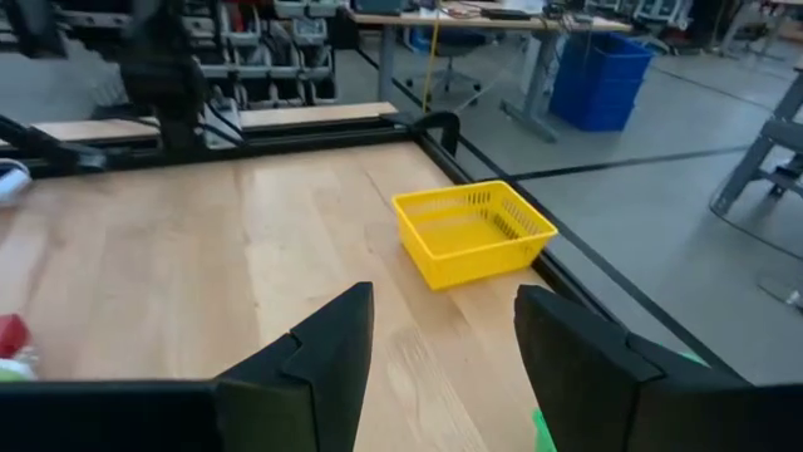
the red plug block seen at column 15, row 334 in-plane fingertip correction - 31.8 cm left, 13.4 cm down.
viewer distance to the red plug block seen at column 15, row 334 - 31.7 cm.
